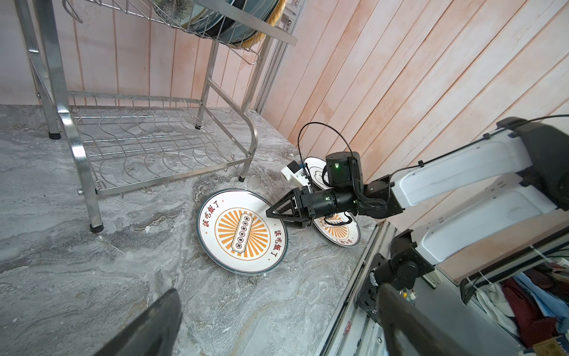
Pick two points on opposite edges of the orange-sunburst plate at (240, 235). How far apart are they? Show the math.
True size ≈ 19.6 cm
Edge pixels: (213, 194), (268, 270)
Apparent size = √((268 - 213)² + (270 - 194)²) = 94 px
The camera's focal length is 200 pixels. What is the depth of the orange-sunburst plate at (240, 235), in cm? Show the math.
Distance = focal length × true size / apparent size = 200 × 19.6 / 94 = 41.7 cm
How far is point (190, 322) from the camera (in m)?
0.290
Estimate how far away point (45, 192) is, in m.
0.322
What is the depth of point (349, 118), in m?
0.770
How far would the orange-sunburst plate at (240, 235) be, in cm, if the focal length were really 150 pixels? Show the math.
Distance = focal length × true size / apparent size = 150 × 19.6 / 94 = 31.3 cm
